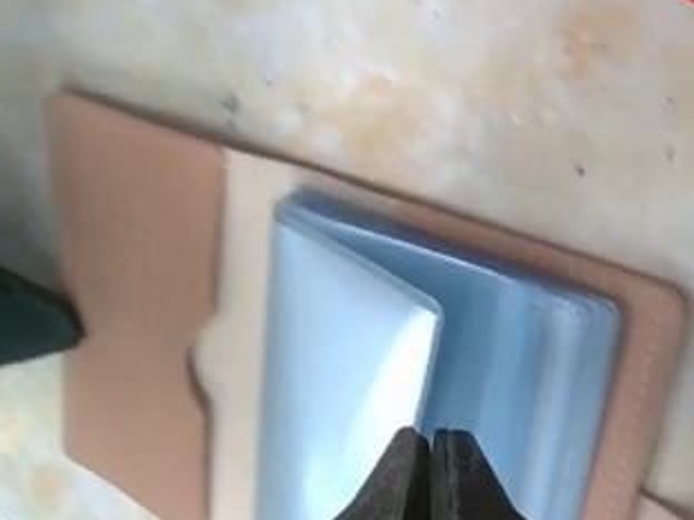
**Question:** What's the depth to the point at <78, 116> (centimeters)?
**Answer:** 24.3 cm

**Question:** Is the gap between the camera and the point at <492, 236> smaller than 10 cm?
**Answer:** no

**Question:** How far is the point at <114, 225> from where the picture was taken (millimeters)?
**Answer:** 244 mm

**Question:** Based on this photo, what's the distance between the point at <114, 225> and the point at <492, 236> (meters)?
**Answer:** 0.105 m

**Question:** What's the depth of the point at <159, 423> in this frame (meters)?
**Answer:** 0.252 m

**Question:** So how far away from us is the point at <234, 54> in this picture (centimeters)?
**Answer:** 20.9 cm

